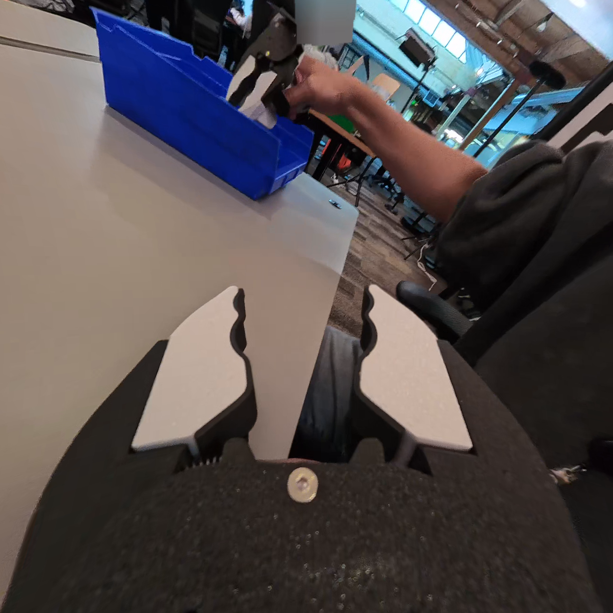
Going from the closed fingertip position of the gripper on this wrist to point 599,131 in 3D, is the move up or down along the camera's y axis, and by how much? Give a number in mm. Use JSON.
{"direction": "up", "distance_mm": 289}

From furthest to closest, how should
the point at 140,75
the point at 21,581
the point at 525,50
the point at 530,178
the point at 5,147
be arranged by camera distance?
the point at 525,50
the point at 140,75
the point at 530,178
the point at 5,147
the point at 21,581

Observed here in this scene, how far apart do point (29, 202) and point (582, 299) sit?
19.99 inches

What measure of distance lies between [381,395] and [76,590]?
0.216ft

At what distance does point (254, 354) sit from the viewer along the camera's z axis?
0.23 meters

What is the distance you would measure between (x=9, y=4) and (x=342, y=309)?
1.46 m

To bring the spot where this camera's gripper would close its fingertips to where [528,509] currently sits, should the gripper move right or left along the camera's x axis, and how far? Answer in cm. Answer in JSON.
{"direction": "right", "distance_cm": 4.4}

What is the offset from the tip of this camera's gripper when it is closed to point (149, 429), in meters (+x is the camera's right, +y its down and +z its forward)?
(-0.037, 0.040, -0.081)

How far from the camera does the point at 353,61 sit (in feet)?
15.22

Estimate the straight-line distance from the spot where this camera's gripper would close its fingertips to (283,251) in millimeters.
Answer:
238

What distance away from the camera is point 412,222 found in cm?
366.0

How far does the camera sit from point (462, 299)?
8.887ft

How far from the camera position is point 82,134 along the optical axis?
12.49 inches

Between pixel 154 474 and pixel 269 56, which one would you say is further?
pixel 269 56

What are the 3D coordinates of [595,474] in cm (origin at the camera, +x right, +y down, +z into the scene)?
(22.6, 13.1, 20.1)

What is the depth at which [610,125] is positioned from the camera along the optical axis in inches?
16.83

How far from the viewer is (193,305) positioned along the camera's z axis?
9.17 inches

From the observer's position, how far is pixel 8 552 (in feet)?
0.35

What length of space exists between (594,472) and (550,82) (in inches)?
156.48

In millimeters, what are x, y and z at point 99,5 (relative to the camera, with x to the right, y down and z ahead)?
(-1546, -2250, 1923)

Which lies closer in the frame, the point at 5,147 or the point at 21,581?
the point at 21,581

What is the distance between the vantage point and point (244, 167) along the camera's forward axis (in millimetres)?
391

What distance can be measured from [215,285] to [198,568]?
0.24m

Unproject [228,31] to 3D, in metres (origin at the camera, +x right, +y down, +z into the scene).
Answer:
(-1.033, -3.629, 3.389)

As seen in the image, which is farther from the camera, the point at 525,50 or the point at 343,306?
the point at 525,50

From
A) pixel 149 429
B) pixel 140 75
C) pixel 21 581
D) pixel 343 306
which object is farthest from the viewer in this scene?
pixel 343 306

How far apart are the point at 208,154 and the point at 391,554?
477mm
